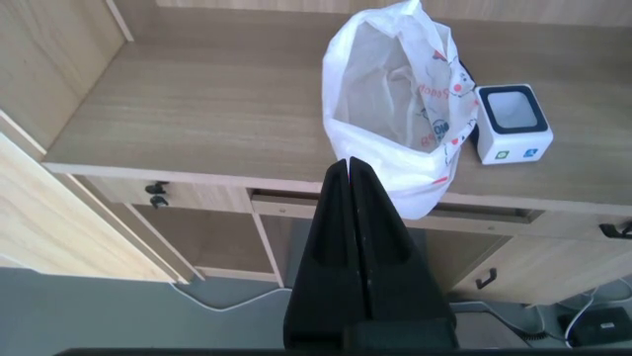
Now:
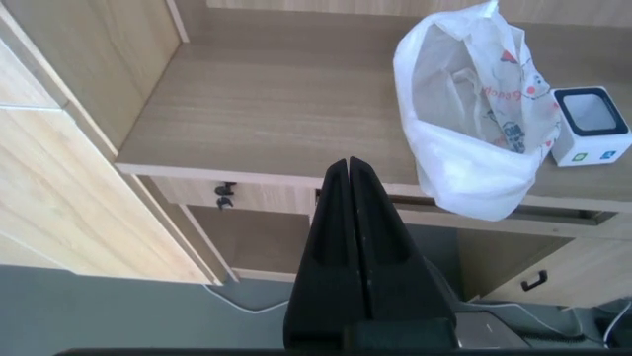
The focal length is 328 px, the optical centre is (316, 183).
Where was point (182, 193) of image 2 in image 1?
[120, 192]
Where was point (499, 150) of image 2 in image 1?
[403, 149]
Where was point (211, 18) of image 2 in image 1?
[160, 17]
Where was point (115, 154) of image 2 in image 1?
[43, 154]
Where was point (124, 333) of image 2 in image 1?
[89, 332]
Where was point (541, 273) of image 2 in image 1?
[491, 271]
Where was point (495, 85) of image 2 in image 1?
[428, 83]
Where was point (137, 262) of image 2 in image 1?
[97, 261]
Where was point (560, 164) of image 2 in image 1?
[484, 162]
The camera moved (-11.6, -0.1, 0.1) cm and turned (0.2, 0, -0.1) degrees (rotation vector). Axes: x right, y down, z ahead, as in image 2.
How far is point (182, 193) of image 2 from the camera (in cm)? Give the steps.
Same point in image 1: (120, 192)
Lens distortion: small
With the camera's turn undone = (120, 192) rotated by (-0.2, 0, 0.1) degrees = (120, 193)
Shift in x = 120 − 182 = -62 px
Pixels from centre = 120 − 316 = -196 px
Depth = (focal length × move right − pixels from centre × move ahead) / shift = (328 × (-11.6) − (-196) × 0.1) / (-62) = (-3804.8 − (-19.6)) / (-62) = -3785.2 / (-62) = 61.1 cm
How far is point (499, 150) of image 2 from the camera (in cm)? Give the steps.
Same point in image 1: (403, 149)
Lens distortion: small
With the camera's turn undone = (403, 149) rotated by (-0.2, 0, 0.1) degrees = (403, 150)
Shift in x = 403 − 499 = -96 px
Pixels from centre = 403 − 316 = 87 px
Depth = (focal length × move right − pixels from centre × move ahead) / shift = (328 × (-11.6) − 87 × 0.1) / (-96) = (-3804.8 − 8.7) / (-96) = -3813.5 / (-96) = 39.7 cm
